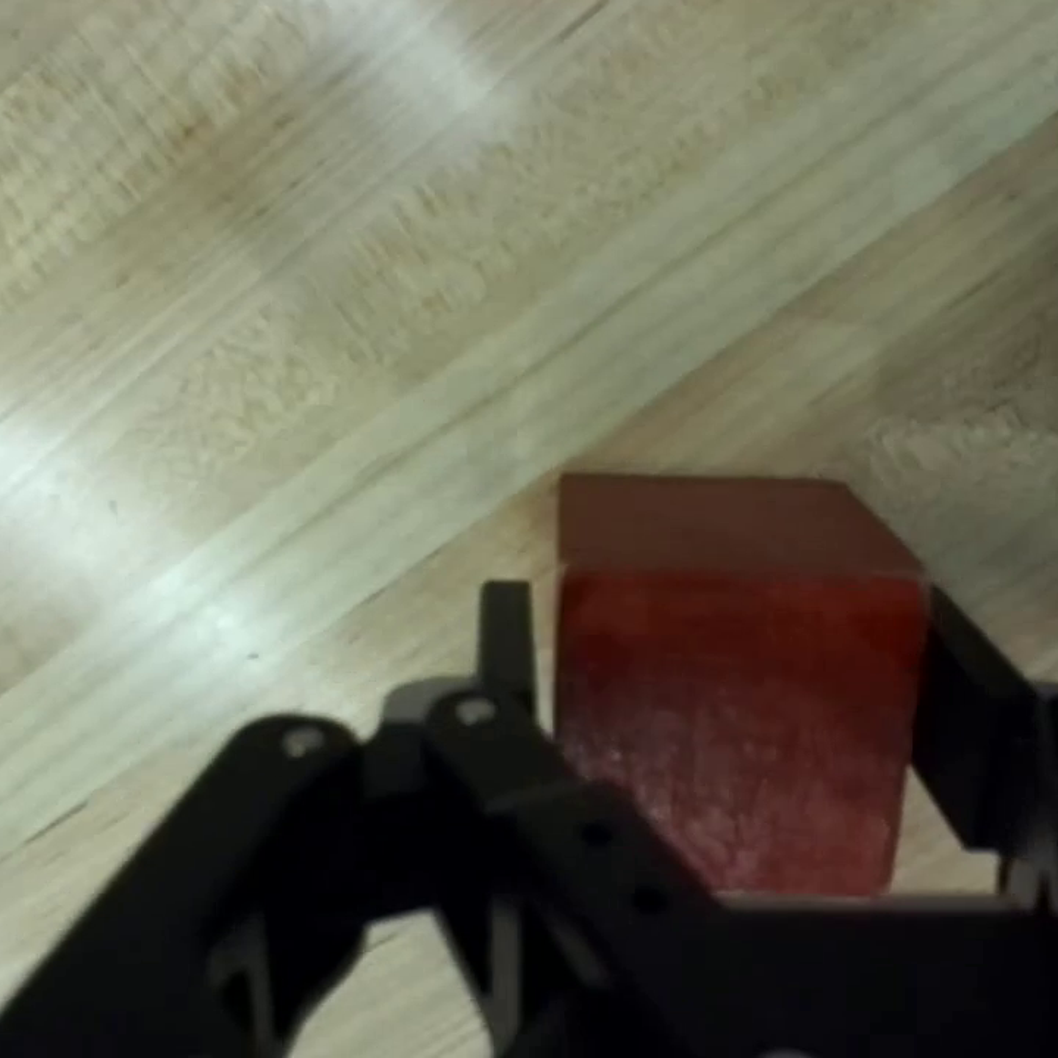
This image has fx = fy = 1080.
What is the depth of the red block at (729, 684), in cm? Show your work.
Physical size ≈ 5.0 cm
Edge pixels: (554, 679), (919, 690)
Size in pixels = √((919 - 554)² + (690 - 679)²) = 365 px
Depth = focal length × physical size / size in pixels = 1080 × 5.0 / 365 = 14.8 cm
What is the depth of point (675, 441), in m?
0.191
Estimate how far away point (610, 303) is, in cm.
18.4
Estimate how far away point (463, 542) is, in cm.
19.9
